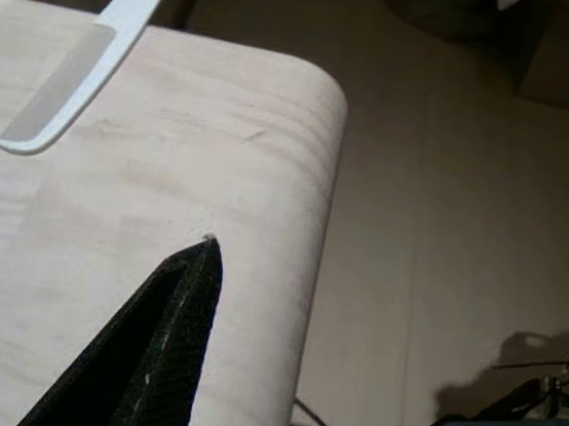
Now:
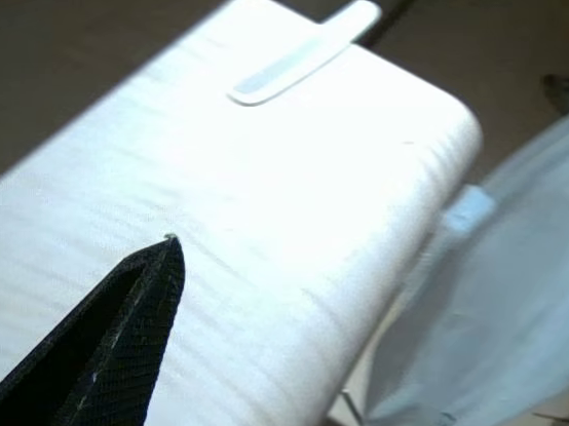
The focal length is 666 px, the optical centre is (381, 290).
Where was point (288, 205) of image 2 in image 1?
[129, 272]
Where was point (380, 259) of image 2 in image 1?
[272, 299]
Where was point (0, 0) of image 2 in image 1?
out of view
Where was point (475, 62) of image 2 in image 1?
out of view
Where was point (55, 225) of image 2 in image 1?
out of view
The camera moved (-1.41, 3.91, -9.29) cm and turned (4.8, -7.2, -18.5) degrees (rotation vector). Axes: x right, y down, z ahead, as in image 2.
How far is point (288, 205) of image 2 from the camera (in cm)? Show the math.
Match in image 1: (129, 272)
Lens distortion: small
Corrected for the turn = (129, 272) rotated by (-4.8, 7.2, 18.5) degrees = (229, 264)
Parallax in x = 229 − 288 = -59 px
Pixels from centre = 229 − 381 = -152 px
Depth = (focal length × move right − pixels from centre × move ahead) / parallax = (666 × (-1.41) − (-152) × (-9.29)) / (-59) = (-939.06 − 1412.08) / (-59) = -2351.14 / (-59) = 39.8 cm
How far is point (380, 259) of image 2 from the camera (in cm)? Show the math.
Match in image 1: (272, 299)
Lens distortion: small
Corrected for the turn = (272, 299) rotated by (-4.8, 7.2, 18.5) degrees = (349, 332)
Parallax in y = 332 − 259 = 73 px
Pixels from centre = 332 − 290 = 42 px
Depth = (focal length × move down − pixels from centre × move ahead) / parallax = (666 × 3.91 − 42 × (-9.29)) / 73 = (2604.06 − (-390.18)) / 73 = 2994.24 / 73 = 41.0 cm
